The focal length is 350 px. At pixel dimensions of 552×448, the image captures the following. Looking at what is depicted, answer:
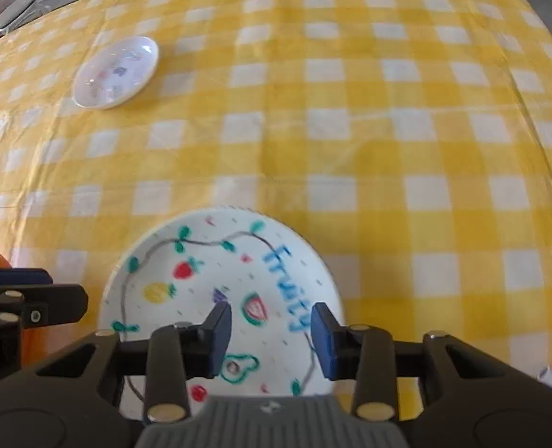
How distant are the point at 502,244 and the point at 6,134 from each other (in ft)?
1.648

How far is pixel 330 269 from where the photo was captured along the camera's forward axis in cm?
21.7

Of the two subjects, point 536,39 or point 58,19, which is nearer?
point 536,39

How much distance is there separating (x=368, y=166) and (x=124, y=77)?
0.250 metres

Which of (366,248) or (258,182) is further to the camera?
(258,182)

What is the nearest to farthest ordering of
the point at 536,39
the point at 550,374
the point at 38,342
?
the point at 550,374 → the point at 38,342 → the point at 536,39

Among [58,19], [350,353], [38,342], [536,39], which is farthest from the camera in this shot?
[58,19]

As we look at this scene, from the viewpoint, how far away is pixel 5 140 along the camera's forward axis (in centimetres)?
32.2

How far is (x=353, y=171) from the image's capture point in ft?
0.789

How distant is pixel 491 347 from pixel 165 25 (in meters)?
0.427

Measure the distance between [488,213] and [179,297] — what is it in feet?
0.695

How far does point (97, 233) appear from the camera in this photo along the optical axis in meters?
0.252

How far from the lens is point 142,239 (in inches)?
8.62

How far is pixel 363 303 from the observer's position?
206 millimetres

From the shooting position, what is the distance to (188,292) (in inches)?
8.27

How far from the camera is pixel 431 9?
301 mm

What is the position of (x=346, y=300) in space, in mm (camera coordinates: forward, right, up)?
(209, 42, -46)

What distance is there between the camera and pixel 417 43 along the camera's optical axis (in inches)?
11.10

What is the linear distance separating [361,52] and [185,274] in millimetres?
236

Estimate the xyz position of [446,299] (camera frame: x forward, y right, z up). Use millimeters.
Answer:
(199, 105, -46)

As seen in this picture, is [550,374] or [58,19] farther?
[58,19]

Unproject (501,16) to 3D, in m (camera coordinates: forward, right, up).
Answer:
(0.290, 0.255, 0.233)

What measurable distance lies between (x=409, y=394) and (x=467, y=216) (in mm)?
122
